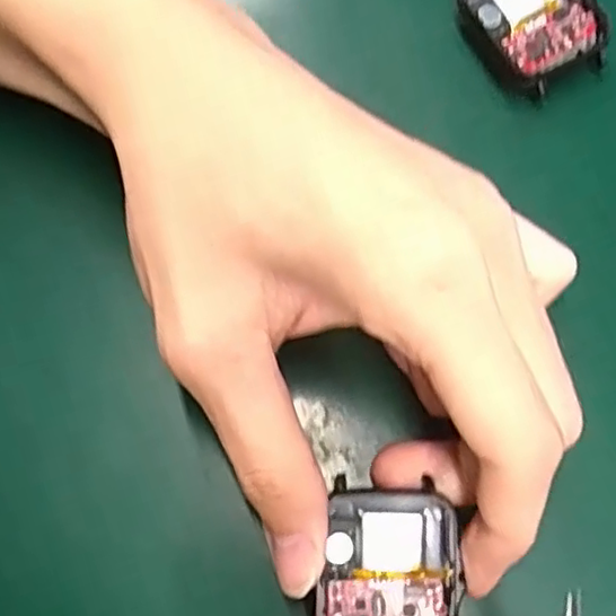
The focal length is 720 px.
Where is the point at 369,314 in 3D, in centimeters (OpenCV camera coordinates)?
(1.3, 0.1, 15.1)

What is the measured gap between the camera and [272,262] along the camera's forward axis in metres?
0.159

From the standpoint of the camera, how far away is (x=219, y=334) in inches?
6.45

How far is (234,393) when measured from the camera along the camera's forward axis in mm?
166

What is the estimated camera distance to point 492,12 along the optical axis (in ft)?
0.770

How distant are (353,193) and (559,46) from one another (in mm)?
123

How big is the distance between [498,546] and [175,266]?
101mm

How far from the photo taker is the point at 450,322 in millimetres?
147

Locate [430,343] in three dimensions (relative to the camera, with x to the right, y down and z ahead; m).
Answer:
(0.025, 0.007, 0.148)

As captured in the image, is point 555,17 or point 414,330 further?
point 555,17

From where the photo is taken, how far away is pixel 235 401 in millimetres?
166

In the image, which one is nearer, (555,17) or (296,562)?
(296,562)

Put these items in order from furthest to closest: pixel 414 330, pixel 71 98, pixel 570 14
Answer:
pixel 570 14
pixel 71 98
pixel 414 330

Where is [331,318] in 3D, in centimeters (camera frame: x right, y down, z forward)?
(0.5, 0.3, 16.4)

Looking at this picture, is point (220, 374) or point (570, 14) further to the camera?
point (570, 14)

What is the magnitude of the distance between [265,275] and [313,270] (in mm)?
14

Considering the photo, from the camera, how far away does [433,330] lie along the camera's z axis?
147 millimetres

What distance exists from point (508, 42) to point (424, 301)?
12.8 centimetres

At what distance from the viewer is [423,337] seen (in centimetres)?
14.8

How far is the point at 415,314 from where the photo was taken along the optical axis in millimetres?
146

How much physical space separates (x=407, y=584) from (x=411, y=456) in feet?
0.109

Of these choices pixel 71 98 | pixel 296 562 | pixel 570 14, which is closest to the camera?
pixel 296 562
